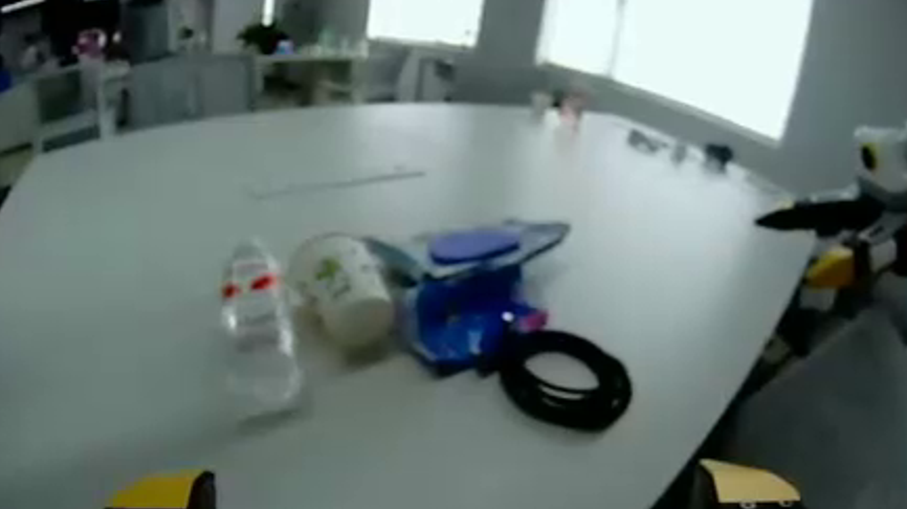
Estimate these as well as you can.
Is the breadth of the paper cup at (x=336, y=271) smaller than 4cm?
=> No
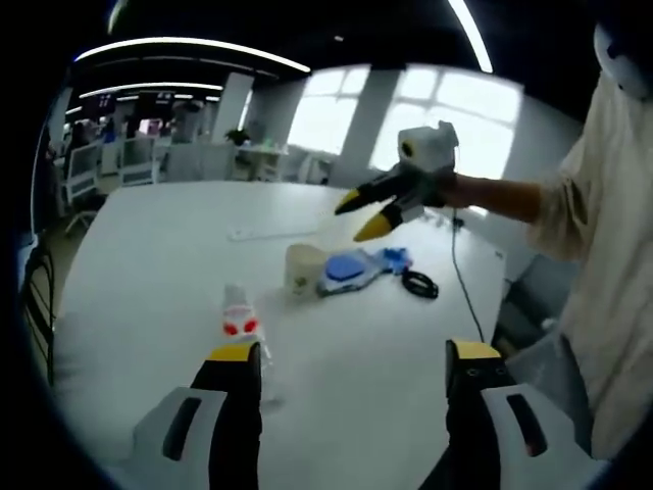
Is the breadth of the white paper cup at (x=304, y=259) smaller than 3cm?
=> No
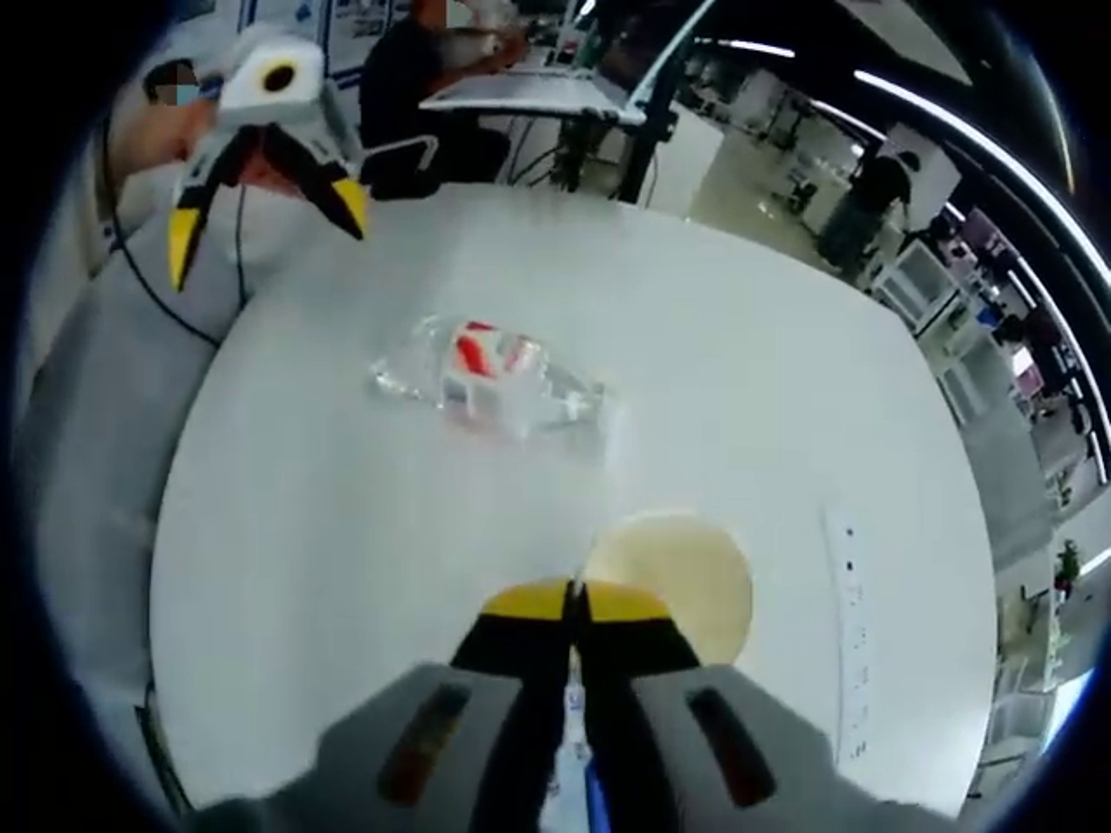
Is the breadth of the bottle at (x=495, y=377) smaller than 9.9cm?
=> Yes
